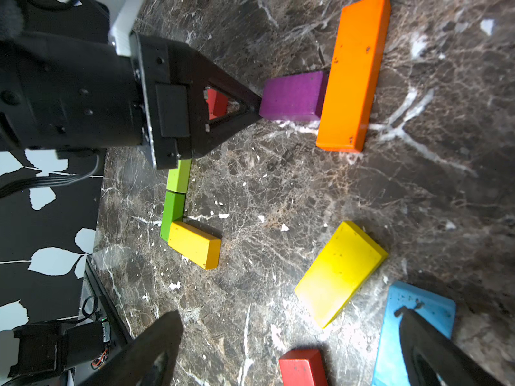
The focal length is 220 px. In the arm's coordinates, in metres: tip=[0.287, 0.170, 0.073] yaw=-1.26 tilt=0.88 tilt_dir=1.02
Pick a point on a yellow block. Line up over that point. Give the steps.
Yellow block: pixel (351, 255)
Where the gripper would land: (337, 297)
Error right in the picture ≈ 0.011 m
Error up in the picture ≈ 0.025 m
Picture right, in the arm's axes = (cos(yaw), sin(yaw)) = (cos(-1.26), sin(-1.26)) = (0.306, -0.952)
Picture up, in the arm's axes = (-sin(yaw), cos(yaw)) = (0.952, 0.306)
Move = error right · picture right + error up · picture up = 0.011 · (0.306, -0.952) + 0.025 · (0.952, 0.306) = (0.027, -0.003) m
New position = tip + move = (0.287, 0.170) + (0.027, -0.003) = (0.314, 0.167) m
Distance to move = √(0.027² + (-0.003)²) = 0.027 m
Lined up to begin with (within 0.02 m)? 0.027 ≥ 0.02, so no
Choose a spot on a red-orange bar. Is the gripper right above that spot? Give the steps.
Red-orange bar: pixel (364, 18)
Where the gripper would land: (337, 297)
Error right in the picture ≈ 0.028 m
Error up in the picture ≈ 0.161 m
Picture right, in the arm's axes = (cos(yaw), sin(yaw)) = (cos(-1.26), sin(-1.26)) = (0.306, -0.952)
Picture up, in the arm's axes = (-sin(yaw), cos(yaw)) = (0.952, 0.306)
Move = error right · picture right + error up · picture up = 0.028 · (0.306, -0.952) + 0.161 · (0.952, 0.306) = (0.162, 0.023) m
New position = tip + move = (0.287, 0.170) + (0.162, 0.023) = (0.449, 0.193) m
Distance to move = √(0.162² + 0.023²) = 0.164 m
Lined up (within 0.02 m)? 0.164 ≥ 0.02, so no
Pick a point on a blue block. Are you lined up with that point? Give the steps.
Blue block: pixel (437, 310)
Where the gripper would land: (337, 297)
Error right in the picture ≈ 0.052 m
Error up in the picture ≈ 0.003 m
Picture right, in the arm's axes = (cos(yaw), sin(yaw)) = (cos(-1.26), sin(-1.26)) = (0.306, -0.952)
Picture up, in the arm's axes = (-sin(yaw), cos(yaw)) = (0.952, 0.306)
Move = error right · picture right + error up · picture up = 0.052 · (0.306, -0.952) + 0.003 · (0.952, 0.306) = (0.019, -0.049) m
New position = tip + move = (0.287, 0.170) + (0.019, -0.049) = (0.306, 0.121) m
Distance to move = √(0.019² + (-0.049)²) = 0.053 m
Lined up (within 0.02 m)? 0.053 ≥ 0.02, so no
